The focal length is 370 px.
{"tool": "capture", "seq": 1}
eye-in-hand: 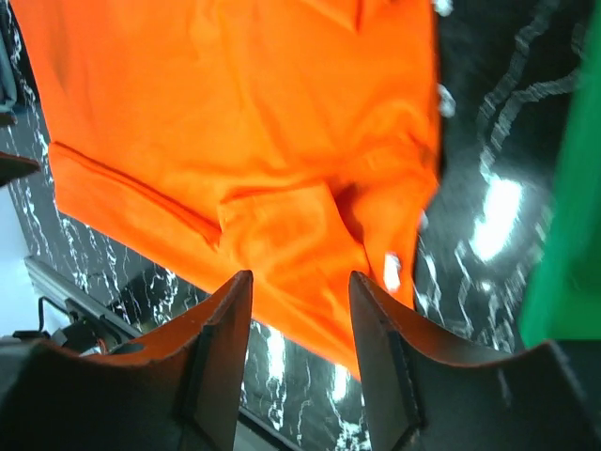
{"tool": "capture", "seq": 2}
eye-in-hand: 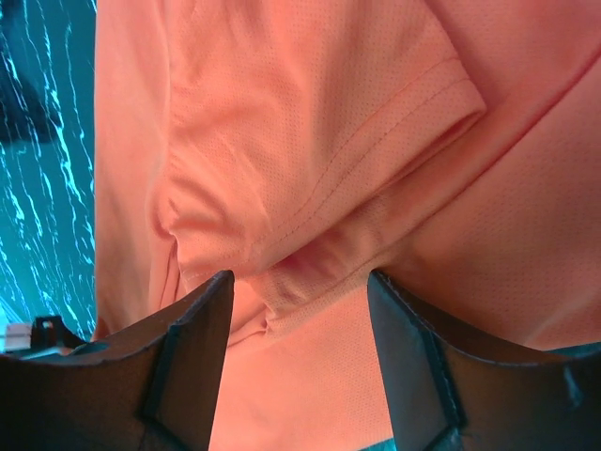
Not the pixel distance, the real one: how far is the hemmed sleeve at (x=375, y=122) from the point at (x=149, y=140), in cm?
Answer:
14.1 cm
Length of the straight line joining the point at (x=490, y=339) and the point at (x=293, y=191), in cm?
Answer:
8.4 cm
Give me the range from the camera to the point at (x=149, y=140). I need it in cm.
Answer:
20.4 cm
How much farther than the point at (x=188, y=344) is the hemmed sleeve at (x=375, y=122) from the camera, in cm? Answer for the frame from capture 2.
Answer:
2.4 cm
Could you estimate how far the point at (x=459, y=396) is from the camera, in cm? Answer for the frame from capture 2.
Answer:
6.4 cm
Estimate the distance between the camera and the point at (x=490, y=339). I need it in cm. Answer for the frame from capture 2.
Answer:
7.9 cm
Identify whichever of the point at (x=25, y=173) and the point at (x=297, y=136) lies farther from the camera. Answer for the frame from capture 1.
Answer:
The point at (x=25, y=173)
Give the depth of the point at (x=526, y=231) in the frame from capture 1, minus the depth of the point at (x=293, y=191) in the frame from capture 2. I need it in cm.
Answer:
8.8 cm
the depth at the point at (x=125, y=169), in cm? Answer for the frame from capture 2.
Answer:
23.2 cm
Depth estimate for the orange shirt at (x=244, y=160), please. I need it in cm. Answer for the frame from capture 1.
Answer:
33.8 cm
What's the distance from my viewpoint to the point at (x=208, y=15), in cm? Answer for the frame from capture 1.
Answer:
30.4 cm
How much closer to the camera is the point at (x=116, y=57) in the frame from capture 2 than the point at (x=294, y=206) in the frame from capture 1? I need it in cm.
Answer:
11.1 cm
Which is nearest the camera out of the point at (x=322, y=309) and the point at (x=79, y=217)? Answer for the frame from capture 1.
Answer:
The point at (x=322, y=309)
